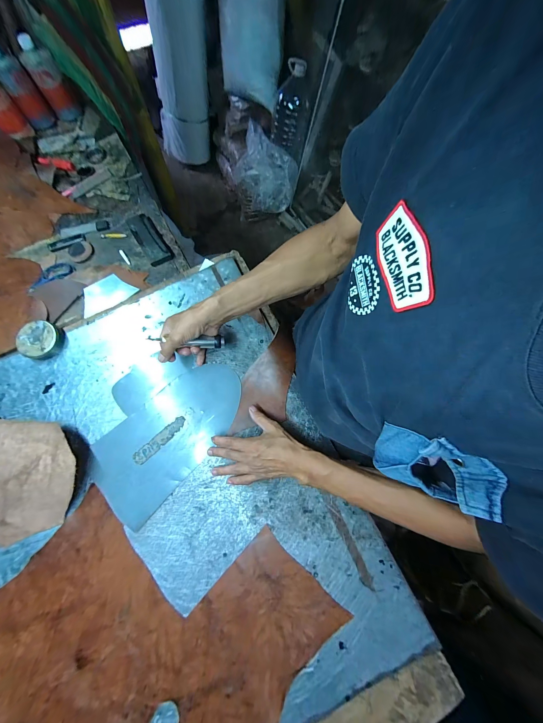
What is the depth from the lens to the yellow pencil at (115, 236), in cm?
61.4
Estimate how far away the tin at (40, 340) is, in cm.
50.8
